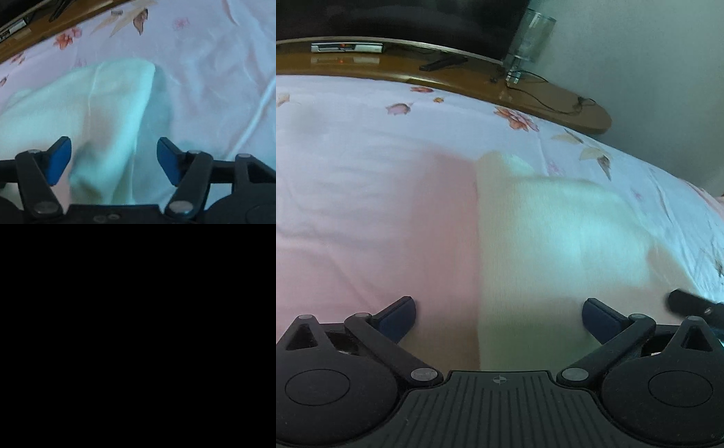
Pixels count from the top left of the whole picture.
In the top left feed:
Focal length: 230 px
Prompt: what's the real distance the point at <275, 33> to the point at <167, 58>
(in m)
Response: 0.129 m

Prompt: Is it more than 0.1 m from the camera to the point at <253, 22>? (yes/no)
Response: Yes

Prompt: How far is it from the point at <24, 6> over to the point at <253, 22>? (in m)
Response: 0.879 m

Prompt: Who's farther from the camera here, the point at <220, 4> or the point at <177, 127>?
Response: The point at <220, 4>

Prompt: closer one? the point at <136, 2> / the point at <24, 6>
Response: The point at <136, 2>

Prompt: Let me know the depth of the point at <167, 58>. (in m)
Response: 0.254 m

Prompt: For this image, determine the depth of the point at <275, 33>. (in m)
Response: 0.209 m

